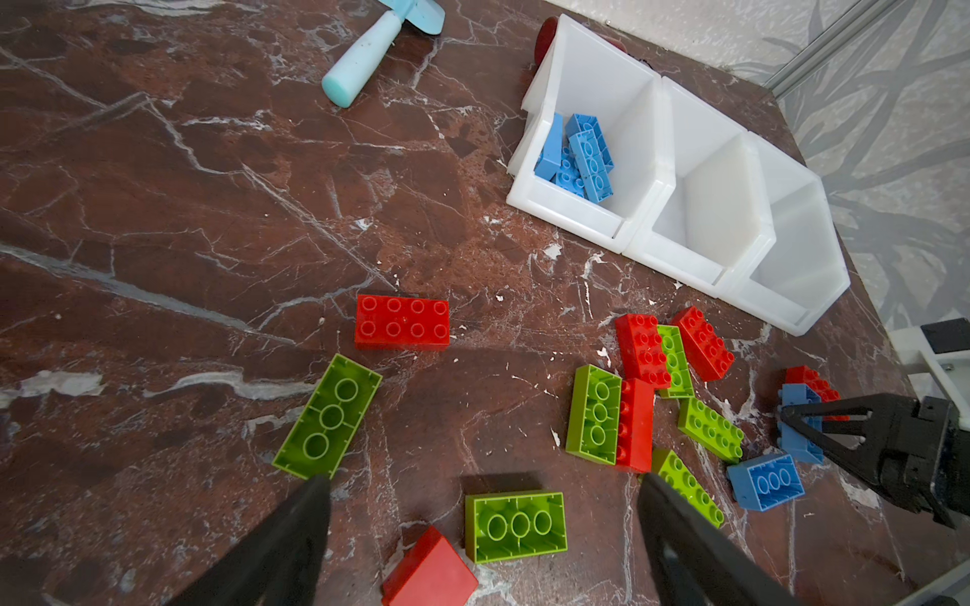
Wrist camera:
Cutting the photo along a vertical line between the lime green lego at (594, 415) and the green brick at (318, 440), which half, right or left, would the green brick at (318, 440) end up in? left
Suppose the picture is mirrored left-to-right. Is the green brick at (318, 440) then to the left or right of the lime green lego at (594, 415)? right
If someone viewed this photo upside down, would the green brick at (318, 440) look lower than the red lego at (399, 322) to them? no
